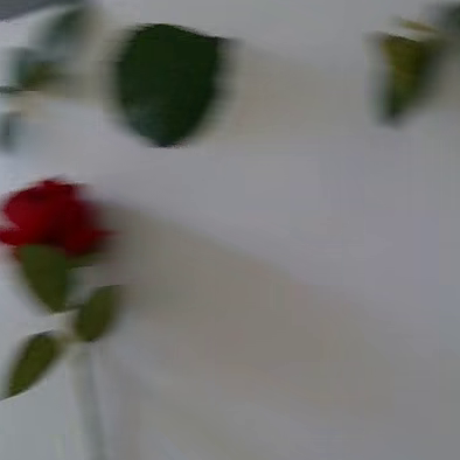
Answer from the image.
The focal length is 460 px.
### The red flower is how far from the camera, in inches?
About 12.7 in

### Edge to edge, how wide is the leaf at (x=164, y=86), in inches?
About 3.1 in

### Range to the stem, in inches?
About 14.7 in

